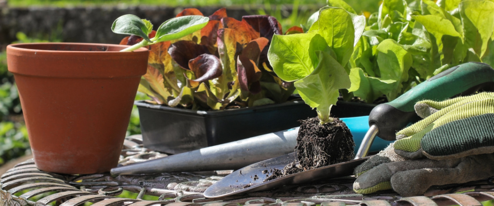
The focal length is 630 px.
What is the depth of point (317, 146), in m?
0.54
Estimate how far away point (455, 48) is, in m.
0.68
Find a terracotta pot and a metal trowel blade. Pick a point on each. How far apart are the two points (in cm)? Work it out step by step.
Terracotta pot: at (76, 101), depth: about 61.2 cm
Metal trowel blade: at (259, 176), depth: about 55.4 cm
Gap in the image plane: about 18.9 cm
Depth gap = 61.2 - 55.4 = 5.8 cm
Straight-line distance = sqrt(gap in the image plane^2 + depth gap^2) = sqrt(18.9^2 + 5.8^2) = 19.8 cm
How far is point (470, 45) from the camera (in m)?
0.67
